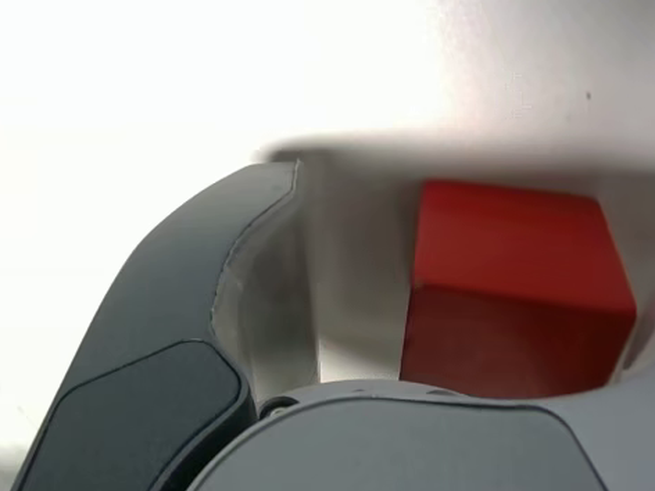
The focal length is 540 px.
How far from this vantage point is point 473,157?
0.129 m

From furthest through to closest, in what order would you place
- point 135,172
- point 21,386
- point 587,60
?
point 21,386
point 135,172
point 587,60

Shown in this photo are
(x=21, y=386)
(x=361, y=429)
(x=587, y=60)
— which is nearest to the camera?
(x=361, y=429)

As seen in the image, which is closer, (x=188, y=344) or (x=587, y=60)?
(x=188, y=344)

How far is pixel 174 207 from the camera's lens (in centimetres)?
15.8

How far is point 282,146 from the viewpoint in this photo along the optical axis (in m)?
0.138

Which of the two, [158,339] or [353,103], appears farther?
[353,103]

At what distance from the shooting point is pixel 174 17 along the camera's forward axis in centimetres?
12.2

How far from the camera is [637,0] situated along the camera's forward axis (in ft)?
0.335

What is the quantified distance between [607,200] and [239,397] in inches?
3.98

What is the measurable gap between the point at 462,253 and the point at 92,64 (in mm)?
103

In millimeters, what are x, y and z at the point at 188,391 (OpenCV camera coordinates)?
(-18, 19, 70)

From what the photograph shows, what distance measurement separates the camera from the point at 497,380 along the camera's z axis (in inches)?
4.61

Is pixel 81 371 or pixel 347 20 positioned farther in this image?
pixel 347 20

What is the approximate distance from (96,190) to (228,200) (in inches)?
3.03

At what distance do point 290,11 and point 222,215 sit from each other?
0.165 ft

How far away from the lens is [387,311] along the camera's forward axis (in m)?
0.165

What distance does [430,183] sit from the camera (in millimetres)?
133

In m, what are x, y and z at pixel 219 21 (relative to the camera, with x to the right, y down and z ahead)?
(-0.025, -0.052, 0.121)

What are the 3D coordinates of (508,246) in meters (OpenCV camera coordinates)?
(0.038, 0.000, 0.115)

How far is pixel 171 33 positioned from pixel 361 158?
5.5 cm

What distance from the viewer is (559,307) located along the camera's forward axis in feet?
0.341
